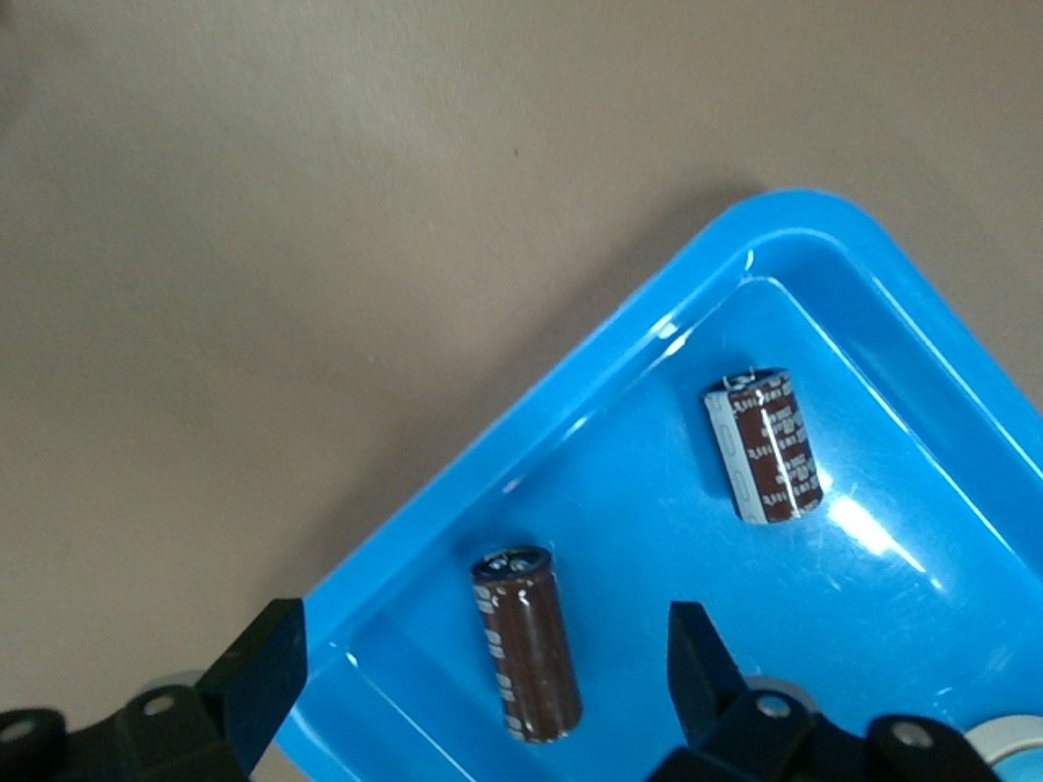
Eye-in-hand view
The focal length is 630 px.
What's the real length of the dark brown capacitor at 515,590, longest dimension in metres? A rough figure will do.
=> 0.07
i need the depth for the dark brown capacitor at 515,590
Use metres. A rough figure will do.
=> 0.21
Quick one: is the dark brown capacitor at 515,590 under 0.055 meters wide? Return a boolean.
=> True
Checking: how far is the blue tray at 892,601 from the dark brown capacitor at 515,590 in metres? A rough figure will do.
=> 0.14
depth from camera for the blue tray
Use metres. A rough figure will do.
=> 0.24
